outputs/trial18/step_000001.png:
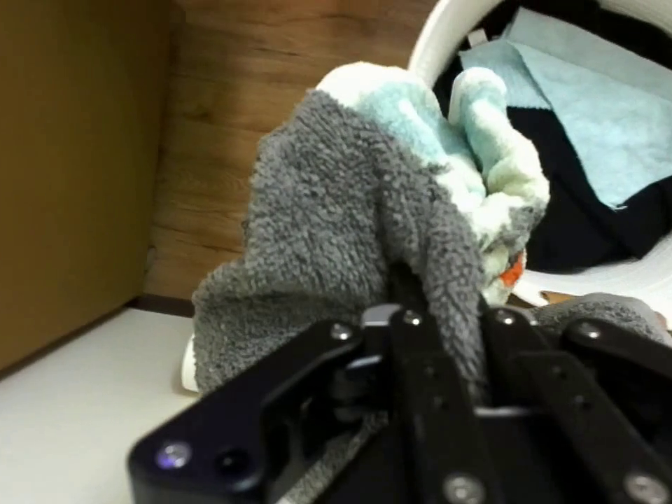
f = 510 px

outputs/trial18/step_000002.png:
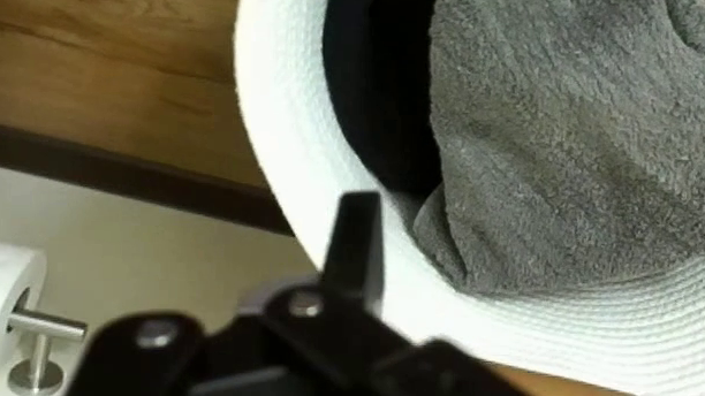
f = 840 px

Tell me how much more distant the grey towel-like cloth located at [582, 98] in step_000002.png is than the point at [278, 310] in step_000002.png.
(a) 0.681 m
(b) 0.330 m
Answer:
b
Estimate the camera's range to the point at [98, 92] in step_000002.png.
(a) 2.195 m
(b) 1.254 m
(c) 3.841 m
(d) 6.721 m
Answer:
b
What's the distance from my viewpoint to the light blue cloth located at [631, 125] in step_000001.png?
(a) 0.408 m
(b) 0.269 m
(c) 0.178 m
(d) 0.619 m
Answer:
d
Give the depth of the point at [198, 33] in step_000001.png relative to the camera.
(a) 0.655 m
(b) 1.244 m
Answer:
b
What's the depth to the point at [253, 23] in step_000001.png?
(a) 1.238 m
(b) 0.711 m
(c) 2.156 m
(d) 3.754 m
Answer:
a
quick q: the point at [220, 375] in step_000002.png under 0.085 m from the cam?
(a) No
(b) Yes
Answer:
a
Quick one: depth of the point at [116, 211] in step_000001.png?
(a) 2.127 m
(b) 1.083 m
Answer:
b
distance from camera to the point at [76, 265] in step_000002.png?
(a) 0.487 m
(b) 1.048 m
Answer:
b
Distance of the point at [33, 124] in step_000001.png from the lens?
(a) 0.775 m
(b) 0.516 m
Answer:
a
